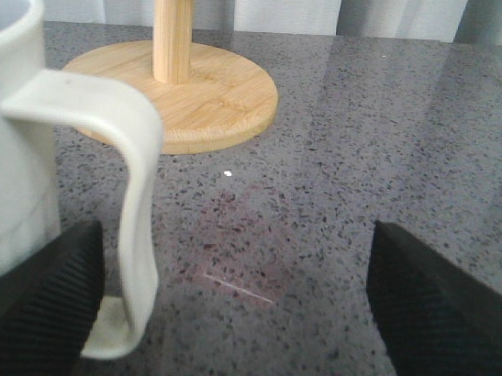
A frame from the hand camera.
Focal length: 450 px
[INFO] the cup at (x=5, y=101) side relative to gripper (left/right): left
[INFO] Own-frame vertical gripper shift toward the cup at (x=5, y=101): up
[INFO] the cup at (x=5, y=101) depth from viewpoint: 0.09 metres
